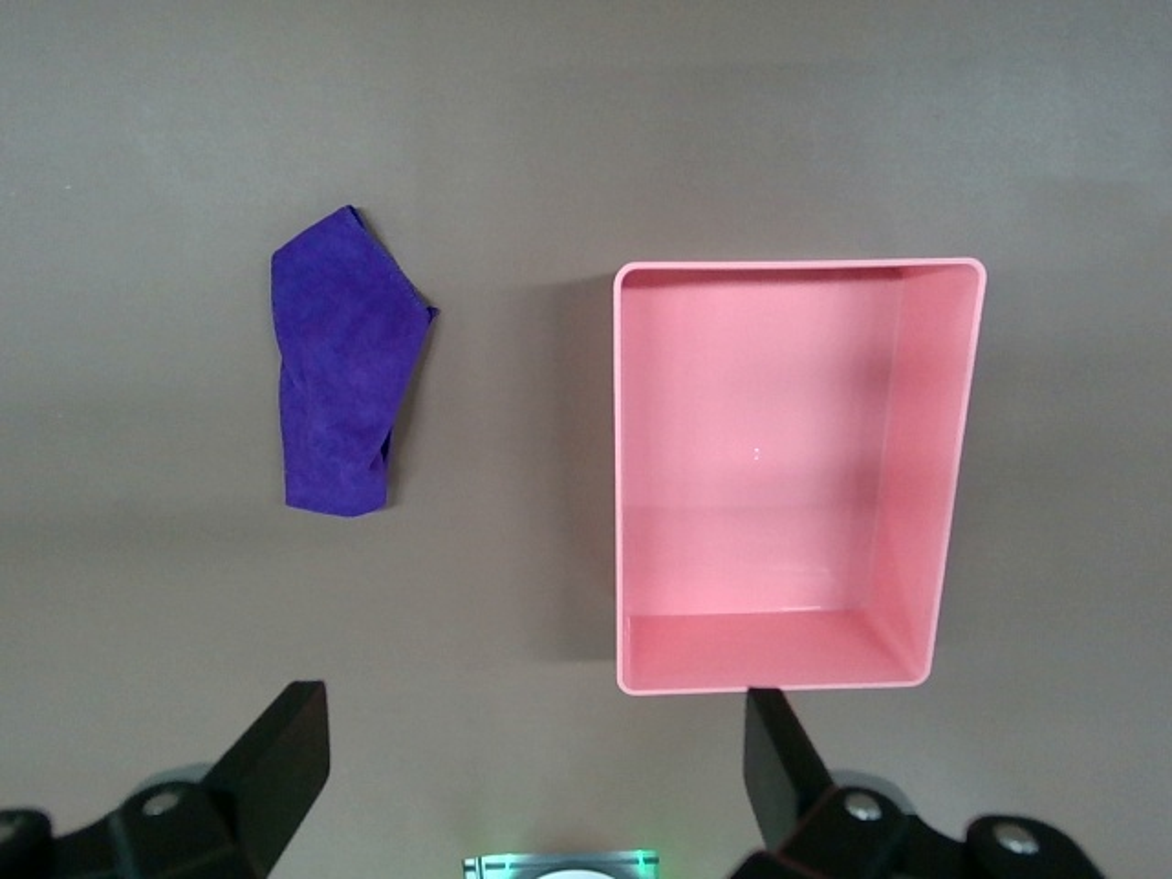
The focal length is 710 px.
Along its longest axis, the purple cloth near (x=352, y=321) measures 0.235 m.
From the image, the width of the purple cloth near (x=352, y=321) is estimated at 0.105 m.
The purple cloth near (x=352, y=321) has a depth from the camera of 0.537 m.
